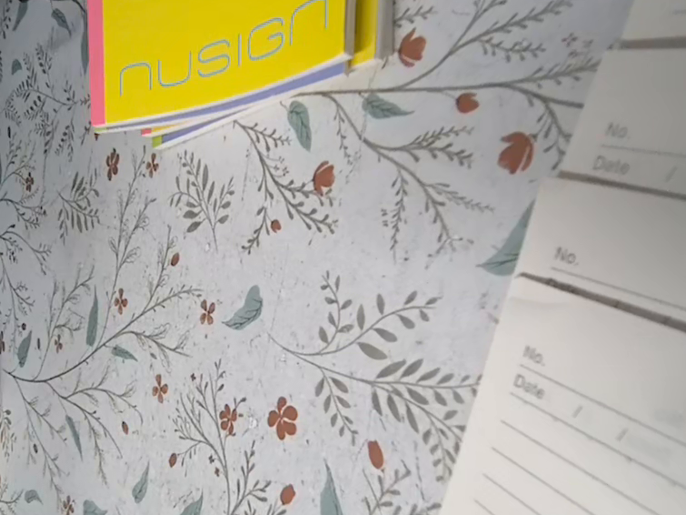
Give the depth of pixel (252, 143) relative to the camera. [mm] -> It's 283 mm away.
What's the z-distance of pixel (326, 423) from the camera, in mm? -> 238 mm or so.
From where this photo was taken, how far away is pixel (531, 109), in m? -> I'd estimate 0.203 m.
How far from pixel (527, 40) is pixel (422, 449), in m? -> Somewhere around 0.125 m.
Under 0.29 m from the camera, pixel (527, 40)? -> yep
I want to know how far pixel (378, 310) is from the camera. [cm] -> 22.9 cm or so.
